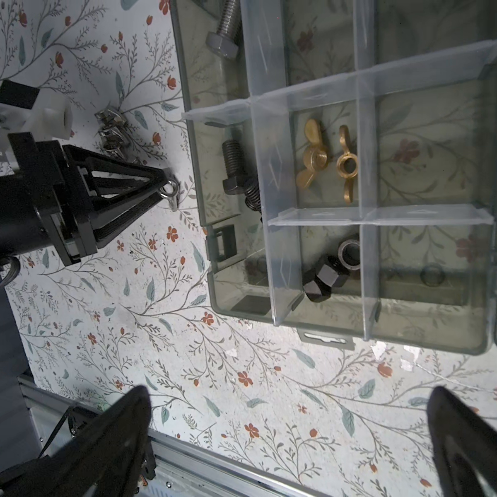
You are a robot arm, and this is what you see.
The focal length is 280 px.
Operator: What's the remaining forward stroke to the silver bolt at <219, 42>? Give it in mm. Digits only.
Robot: 186
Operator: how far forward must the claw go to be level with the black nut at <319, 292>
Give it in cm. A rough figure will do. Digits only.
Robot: 12
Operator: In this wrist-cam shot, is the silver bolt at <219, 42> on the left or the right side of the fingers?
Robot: left
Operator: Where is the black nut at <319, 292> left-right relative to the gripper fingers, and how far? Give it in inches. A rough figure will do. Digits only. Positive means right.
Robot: +1
